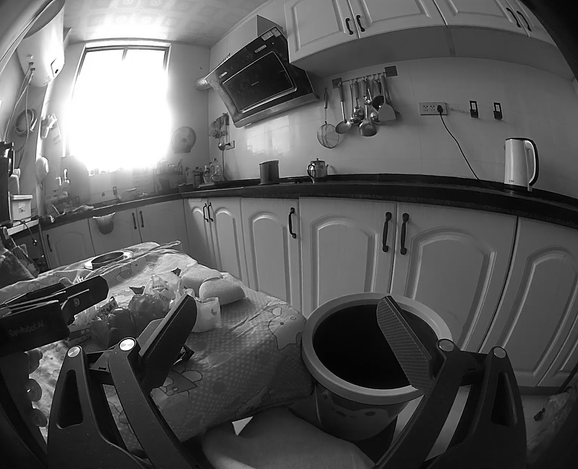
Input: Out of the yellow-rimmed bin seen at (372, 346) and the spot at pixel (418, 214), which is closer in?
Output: The yellow-rimmed bin seen at (372, 346)
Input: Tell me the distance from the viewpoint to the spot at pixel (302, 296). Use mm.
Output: 985 mm
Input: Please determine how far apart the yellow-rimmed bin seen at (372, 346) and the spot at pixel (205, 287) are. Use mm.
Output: 391 mm
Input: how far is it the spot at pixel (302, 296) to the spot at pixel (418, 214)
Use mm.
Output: 621 mm
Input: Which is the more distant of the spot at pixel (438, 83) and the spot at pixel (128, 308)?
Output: The spot at pixel (438, 83)
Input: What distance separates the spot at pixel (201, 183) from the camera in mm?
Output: 2171 mm
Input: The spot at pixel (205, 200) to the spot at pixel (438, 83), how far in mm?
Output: 1635 mm
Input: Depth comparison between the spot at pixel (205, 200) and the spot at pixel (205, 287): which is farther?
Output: The spot at pixel (205, 200)
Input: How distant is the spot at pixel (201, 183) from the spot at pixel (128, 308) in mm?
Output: 2140 mm
